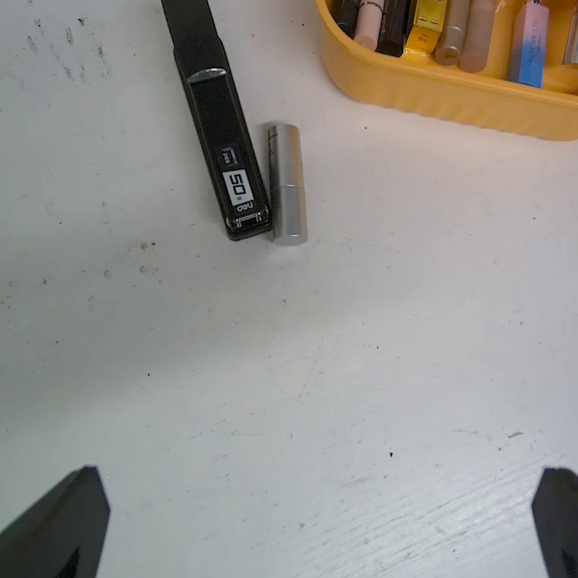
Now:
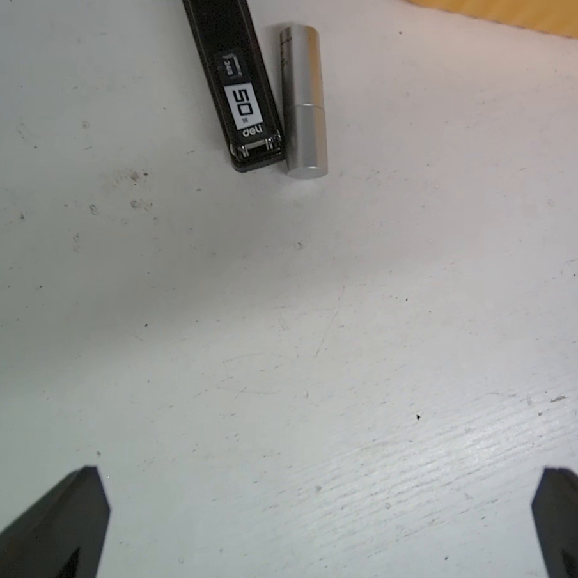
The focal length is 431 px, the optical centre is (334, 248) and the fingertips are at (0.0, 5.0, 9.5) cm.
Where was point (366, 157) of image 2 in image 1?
[339, 226]
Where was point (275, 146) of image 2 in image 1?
[264, 218]
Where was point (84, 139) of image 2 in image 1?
[102, 216]
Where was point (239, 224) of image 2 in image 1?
[232, 284]
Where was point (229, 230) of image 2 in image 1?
[224, 290]
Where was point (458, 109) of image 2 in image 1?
[406, 185]
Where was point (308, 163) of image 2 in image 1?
[291, 232]
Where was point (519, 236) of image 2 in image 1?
[470, 291]
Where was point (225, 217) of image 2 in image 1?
[220, 278]
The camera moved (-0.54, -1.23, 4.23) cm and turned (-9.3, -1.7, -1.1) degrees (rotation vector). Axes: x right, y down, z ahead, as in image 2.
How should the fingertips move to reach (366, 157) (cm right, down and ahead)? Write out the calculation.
Same point in image 1: (339, 226)
Lens distortion: small
With the camera's turn undone = (339, 226) rotated by (9.3, 1.7, 1.1) degrees = (353, 155)
Parallax in x = 353 - 366 = -13 px
Pixels from centre = 353 - 334 = 19 px
Depth = (focal length × move right - pixels from centre × move ahead) / parallax = (431 × (-0.54) - 19 × 4.23) / (-13) = (-232.74 - 80.37) / (-13) = -313.11 / (-13) = 24.1 cm
Right of the camera ≈ 1.8 cm
Down from the camera ≈ -4.8 cm
Offset = (right, down, depth) - fingertips = (1.8, -4.8, 24.1) - (0.0, 5.0, 9.5) = (1.8, -9.8, 14.6) cm
Between the fingers? no
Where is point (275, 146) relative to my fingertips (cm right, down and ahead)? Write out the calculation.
Same point in image 1: (264, 218)
Lens distortion: small
With the camera's turn undone = (264, 218) rotated by (9.3, 1.7, 1.1) degrees = (277, 145)
Parallax in x = 277 - 275 = 2 px, too small to triangulate
Estimated depth ≈ 22.6 cm
Right of the camera ≈ -3.1 cm
Down from the camera ≈ -5.0 cm
Offset = (right, down, depth) - fingertips = (-3.1, -5.0, 22.6) - (0.0, 5.0, 9.5) = (-3.1, -10.0, 13.1) cm
Between the fingers? no
